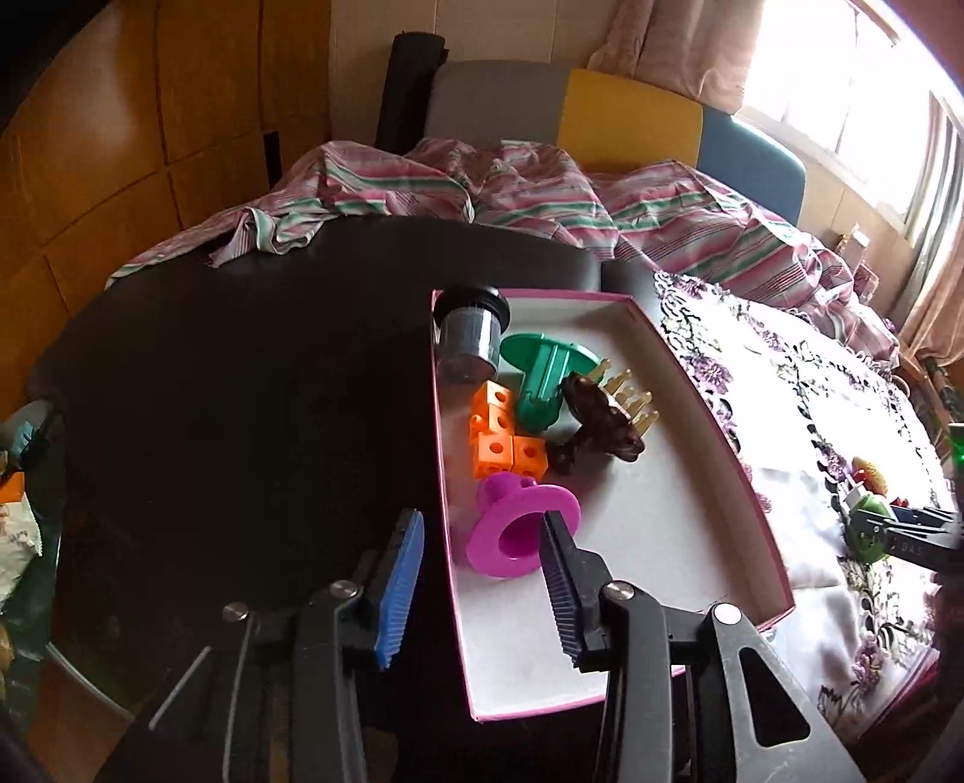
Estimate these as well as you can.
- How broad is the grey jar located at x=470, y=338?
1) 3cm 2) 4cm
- 2) 4cm
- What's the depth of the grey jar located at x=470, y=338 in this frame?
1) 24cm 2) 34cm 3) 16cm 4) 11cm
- 1) 24cm
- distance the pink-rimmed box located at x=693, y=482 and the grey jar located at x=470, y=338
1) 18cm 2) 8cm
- 1) 18cm
